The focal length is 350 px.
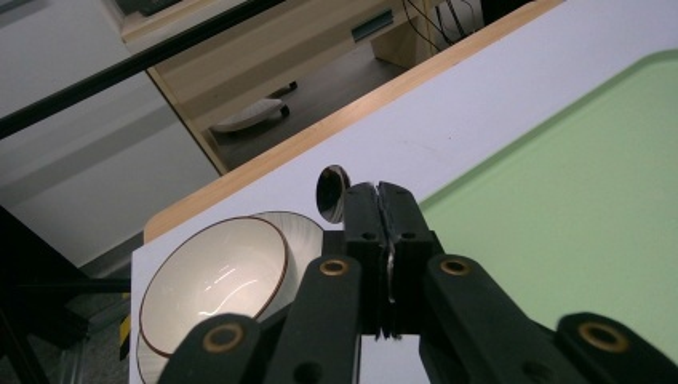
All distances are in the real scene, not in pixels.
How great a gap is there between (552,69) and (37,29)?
1.333m

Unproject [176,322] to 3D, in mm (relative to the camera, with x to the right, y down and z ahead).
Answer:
(-122, 98, 259)

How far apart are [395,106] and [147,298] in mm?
370

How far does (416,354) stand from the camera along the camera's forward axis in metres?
0.236

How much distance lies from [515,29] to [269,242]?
564mm

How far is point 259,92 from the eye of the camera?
1.413m

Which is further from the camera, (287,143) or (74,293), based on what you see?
(74,293)

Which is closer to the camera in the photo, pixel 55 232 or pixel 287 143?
pixel 287 143

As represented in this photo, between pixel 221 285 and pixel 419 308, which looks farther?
pixel 221 285

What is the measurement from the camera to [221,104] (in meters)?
1.352

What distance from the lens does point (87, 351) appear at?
110.9cm

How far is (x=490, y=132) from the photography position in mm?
378

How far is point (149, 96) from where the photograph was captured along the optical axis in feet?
3.891

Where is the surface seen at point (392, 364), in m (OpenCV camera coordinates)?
(0.036, 0.117, 0.236)

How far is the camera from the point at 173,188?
1.371 m

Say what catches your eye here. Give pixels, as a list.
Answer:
- small dark spoon (333, 192)

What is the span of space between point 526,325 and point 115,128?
1.406 m

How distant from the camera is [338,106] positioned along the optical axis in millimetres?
1731
